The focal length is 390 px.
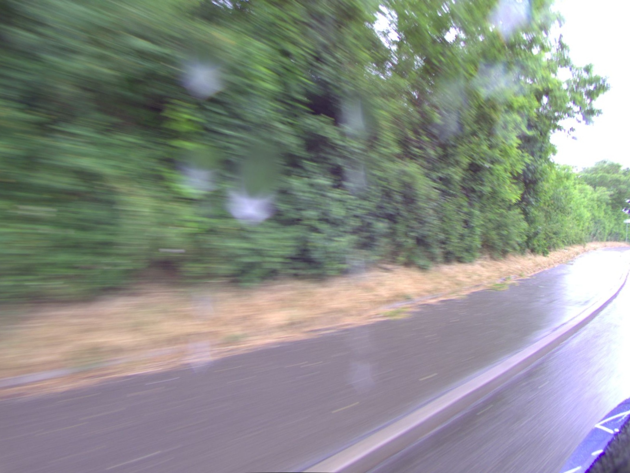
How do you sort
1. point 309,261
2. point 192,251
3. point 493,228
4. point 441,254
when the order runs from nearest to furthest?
point 192,251 → point 309,261 → point 441,254 → point 493,228

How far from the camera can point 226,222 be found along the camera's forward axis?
523cm

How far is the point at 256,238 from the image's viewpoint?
5549mm

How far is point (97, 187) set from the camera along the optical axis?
13.3ft

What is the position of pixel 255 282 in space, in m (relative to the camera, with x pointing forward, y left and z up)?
(5.78, 0.89, -0.65)

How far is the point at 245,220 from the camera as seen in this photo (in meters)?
5.70

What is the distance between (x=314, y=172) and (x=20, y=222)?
4125 millimetres

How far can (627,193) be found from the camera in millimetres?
52370

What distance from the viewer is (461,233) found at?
11.1m

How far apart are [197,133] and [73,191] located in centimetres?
161

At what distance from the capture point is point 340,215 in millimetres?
6877

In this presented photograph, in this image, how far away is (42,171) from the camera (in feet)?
14.8

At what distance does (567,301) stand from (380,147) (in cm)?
483

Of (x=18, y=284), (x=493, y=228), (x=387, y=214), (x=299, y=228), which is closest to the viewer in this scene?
(x=18, y=284)

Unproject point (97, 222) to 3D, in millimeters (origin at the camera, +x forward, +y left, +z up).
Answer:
(4425, 2530, 152)

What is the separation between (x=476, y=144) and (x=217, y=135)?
7920 mm

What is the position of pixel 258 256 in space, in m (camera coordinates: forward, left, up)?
(5.54, 0.80, -0.27)

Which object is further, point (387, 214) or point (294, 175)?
point (387, 214)

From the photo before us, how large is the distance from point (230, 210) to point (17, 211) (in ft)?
7.85

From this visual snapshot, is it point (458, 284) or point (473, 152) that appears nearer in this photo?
point (458, 284)

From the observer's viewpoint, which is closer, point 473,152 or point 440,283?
point 440,283

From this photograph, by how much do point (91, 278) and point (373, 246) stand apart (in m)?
5.38

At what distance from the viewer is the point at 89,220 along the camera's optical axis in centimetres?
424
